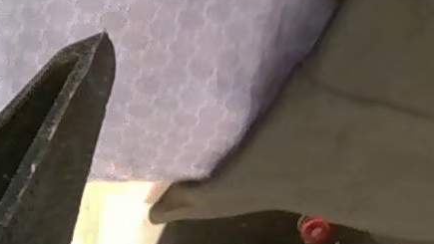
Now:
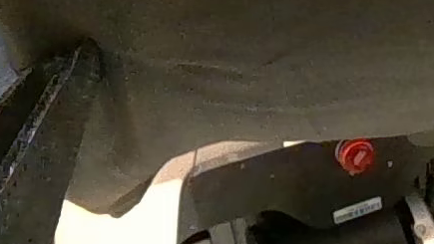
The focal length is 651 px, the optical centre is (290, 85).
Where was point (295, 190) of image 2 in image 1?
[257, 242]
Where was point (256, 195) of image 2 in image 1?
[225, 236]
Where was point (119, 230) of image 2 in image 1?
[110, 230]
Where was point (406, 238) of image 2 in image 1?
out of view
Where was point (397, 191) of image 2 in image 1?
out of view
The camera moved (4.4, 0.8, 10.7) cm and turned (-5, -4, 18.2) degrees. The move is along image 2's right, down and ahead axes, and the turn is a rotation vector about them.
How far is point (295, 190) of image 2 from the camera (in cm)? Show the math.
Same point in image 1: (257, 242)
Lens distortion: small
Corrected for the turn = (257, 242) rotated by (5, 4, -18.2) degrees = (343, 179)
Disparity in x = 343 - 295 = 48 px
Pixels from centre = 343 - 290 = 53 px
Depth = (focal length · move right - pixels from centre · move ahead) / disparity = (651 · 4.4 - 53 · 10.7) / 48 = (2864.4 - 567.1) / 48 = 2297.3 / 48 = 47.9 cm
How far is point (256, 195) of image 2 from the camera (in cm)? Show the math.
Same point in image 1: (225, 236)
Lens distortion: small
Corrected for the turn = (225, 236) rotated by (5, 4, -18.2) degrees = (311, 183)
Disparity in x = 311 - 256 = 55 px
Pixels from centre = 311 - 290 = 21 px
Depth = (focal length · move right - pixels from centre · move ahead) / disparity = (651 · 4.4 - 21 · 10.7) / 55 = (2864.4 - 224.7) / 55 = 2639.7 / 55 = 48.0 cm
